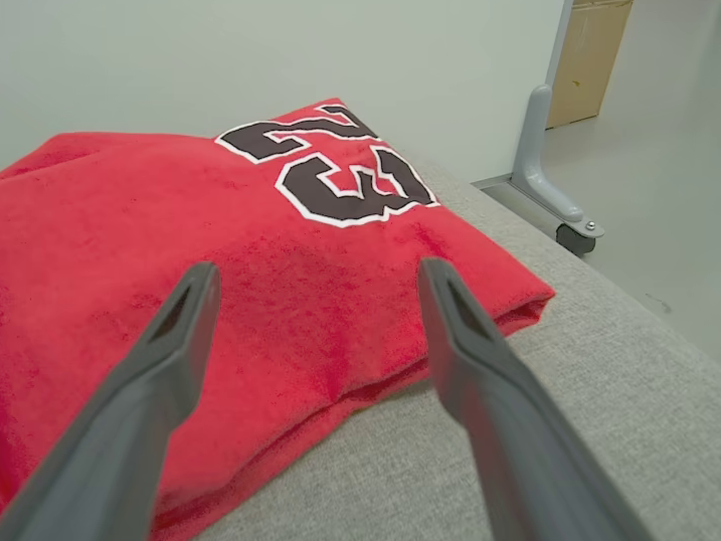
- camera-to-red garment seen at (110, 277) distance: 16.3 centimetres
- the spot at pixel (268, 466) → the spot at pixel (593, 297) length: 17.6 centimetres
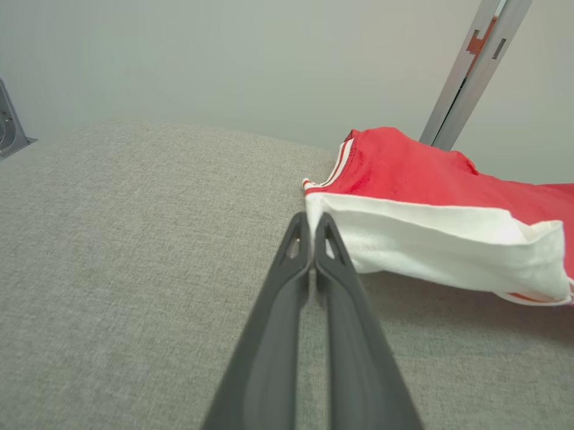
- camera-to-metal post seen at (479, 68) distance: 50.2 centimetres
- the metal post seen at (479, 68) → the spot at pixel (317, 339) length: 58.7 centimetres
